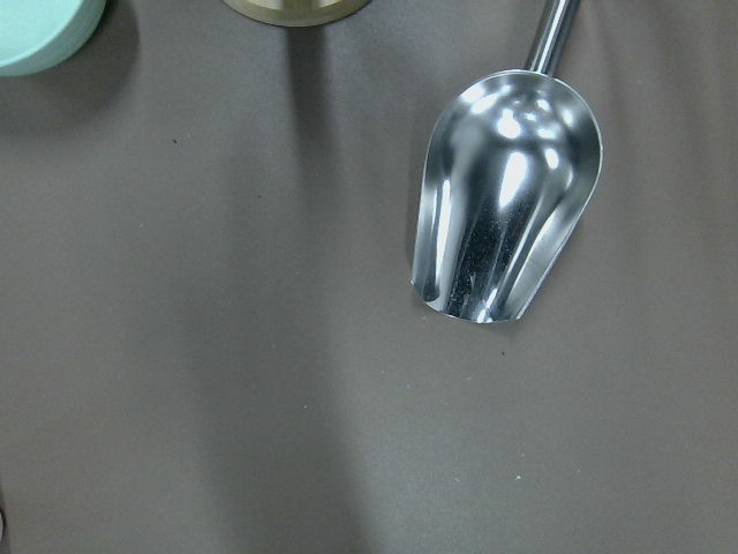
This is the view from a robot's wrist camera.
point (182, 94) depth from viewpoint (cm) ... 34.3
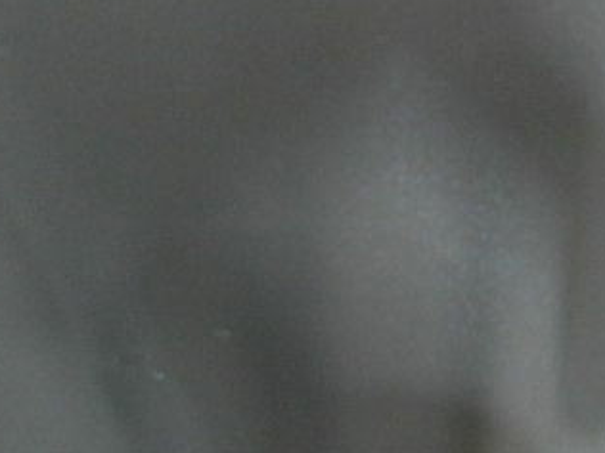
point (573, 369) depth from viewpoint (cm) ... 15.0
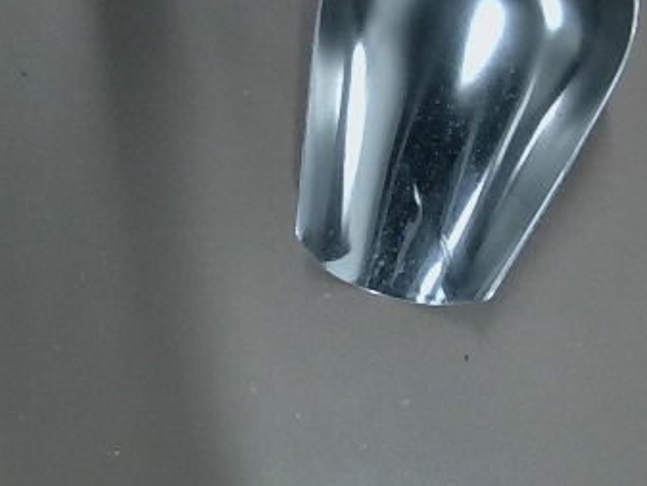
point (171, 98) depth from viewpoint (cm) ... 31.5
